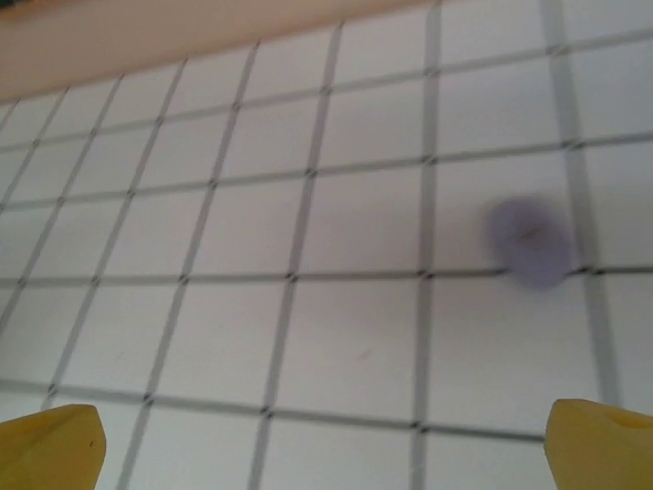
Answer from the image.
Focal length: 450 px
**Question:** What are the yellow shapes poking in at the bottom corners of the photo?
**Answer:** They are the fingers of the gripper.

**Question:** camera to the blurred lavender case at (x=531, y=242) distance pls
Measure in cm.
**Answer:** 26.9 cm or so.

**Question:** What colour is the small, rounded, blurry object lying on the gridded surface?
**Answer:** Light purple

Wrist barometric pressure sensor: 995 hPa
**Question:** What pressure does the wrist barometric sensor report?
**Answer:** 995 hPa

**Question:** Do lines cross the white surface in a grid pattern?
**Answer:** Yes, lines form a grid across the white surface.

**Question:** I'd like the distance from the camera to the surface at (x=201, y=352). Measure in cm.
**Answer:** It's 33.4 cm away.

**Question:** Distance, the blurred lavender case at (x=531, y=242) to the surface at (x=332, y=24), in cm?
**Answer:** Roughly 34.4 cm in a straight line.

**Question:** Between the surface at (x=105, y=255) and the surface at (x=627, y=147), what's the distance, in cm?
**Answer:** About 43.6 cm.

